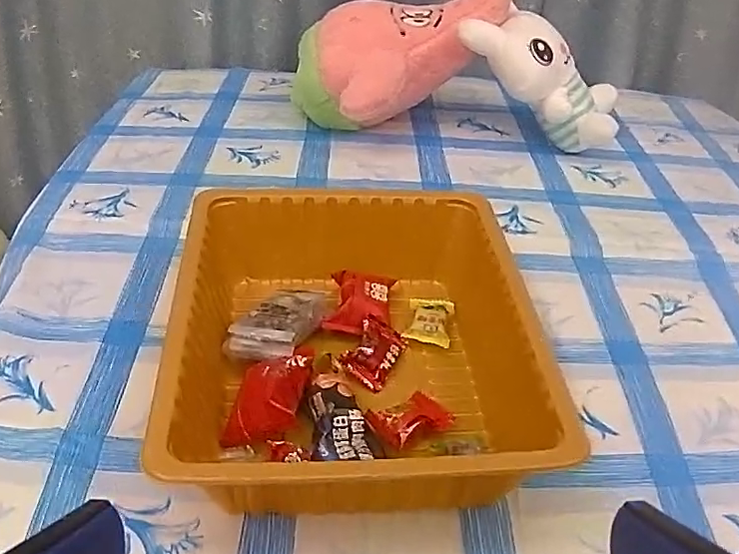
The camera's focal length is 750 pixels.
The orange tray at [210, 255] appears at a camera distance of 20 in.
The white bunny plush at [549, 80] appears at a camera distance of 28 in.
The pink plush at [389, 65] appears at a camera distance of 28 in.
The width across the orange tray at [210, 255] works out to 8 in.
